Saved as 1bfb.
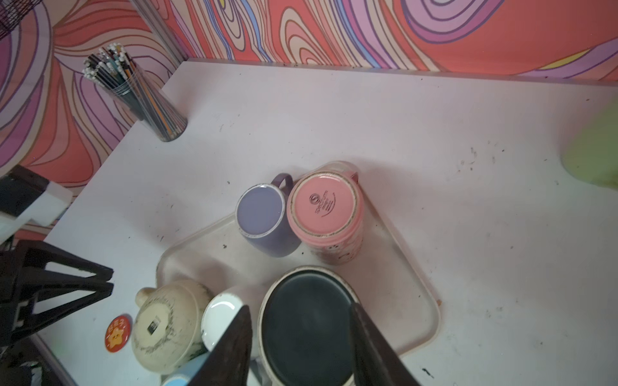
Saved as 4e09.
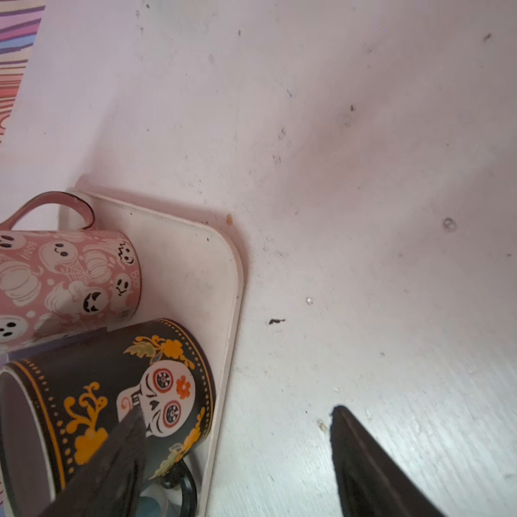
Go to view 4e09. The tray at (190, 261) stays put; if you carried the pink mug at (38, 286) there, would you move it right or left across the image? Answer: right
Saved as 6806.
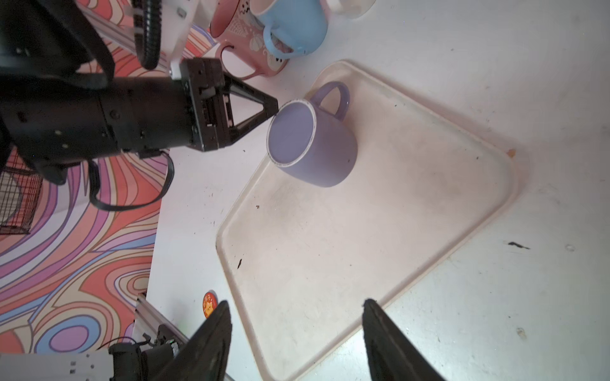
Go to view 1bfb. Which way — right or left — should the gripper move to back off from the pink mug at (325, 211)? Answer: left
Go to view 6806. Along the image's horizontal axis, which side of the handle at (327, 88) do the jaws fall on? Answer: left
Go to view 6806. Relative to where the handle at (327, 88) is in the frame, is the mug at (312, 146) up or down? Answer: down
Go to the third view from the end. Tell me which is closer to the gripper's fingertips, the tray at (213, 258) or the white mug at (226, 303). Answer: the white mug
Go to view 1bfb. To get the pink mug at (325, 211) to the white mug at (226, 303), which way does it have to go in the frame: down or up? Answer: down
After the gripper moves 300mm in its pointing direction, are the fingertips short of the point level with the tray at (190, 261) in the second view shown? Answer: no
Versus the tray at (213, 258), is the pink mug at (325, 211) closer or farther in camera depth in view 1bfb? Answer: closer
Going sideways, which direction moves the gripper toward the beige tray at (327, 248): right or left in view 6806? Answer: right
